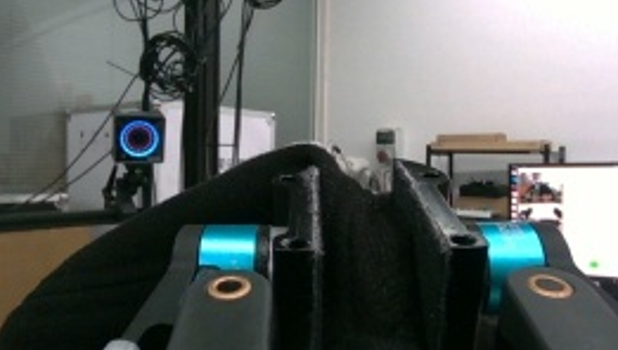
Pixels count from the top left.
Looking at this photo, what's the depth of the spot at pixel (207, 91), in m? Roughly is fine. 1.50m.
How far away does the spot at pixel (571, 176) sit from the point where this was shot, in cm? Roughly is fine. 162cm.
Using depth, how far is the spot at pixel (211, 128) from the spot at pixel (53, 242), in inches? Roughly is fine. 34in.
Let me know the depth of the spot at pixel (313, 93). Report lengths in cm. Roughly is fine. 396cm.
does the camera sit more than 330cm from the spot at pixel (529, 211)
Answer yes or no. No.
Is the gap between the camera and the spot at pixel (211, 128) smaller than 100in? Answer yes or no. Yes.
